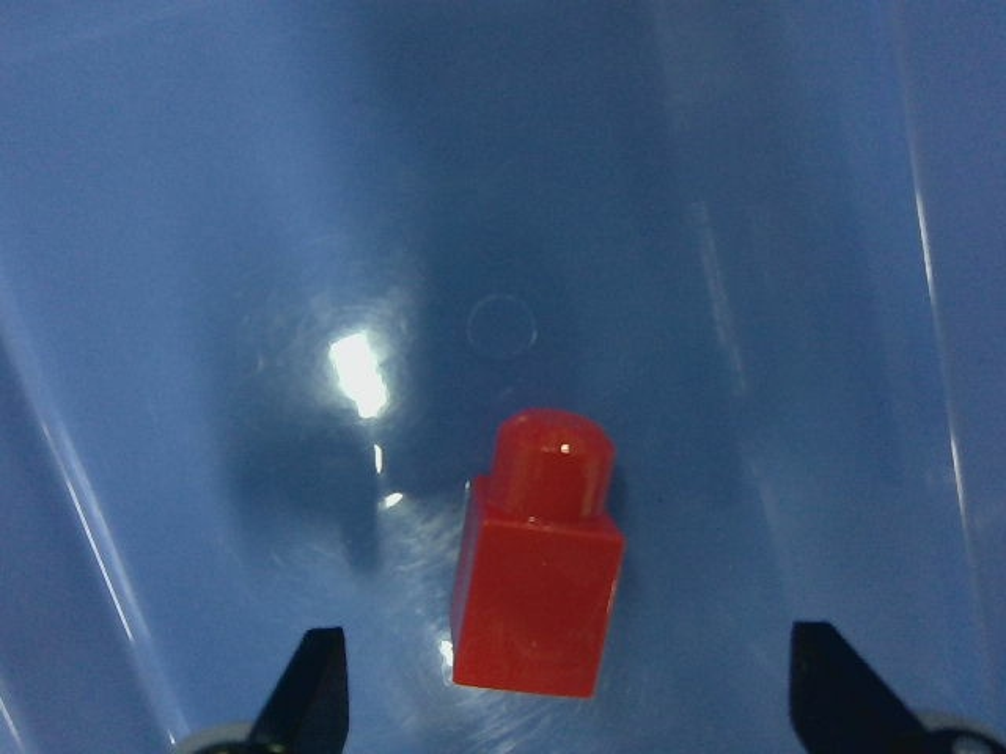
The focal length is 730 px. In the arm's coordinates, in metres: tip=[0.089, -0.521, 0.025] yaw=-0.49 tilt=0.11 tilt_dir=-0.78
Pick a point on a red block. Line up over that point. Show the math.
Red block: at (543, 549)
Going straight down, the gripper lands at: (563, 641)
Offset right in the image ≈ -0.005 m
Offset up in the image ≈ 0.024 m
Image right, in the arm's axes = (cos(yaw), sin(yaw)) = (cos(-0.49), sin(-0.49)) = (0.882, -0.471)
Image up, in the arm's axes = (-sin(yaw), cos(yaw)) = (0.471, 0.882)
Move = offset right * image right + offset up * image up = -0.005 * (0.882, -0.471) + 0.024 * (0.471, 0.882) = (0.007, 0.024) m
New position = tip + move = (0.089, -0.521) + (0.007, 0.024) = (0.096, -0.497) m
Distance to move = sqrt(0.007^2 + 0.024^2) = 0.025 m
Already lined up (within 0.02 m)? 0.025 >= 0.02, so no
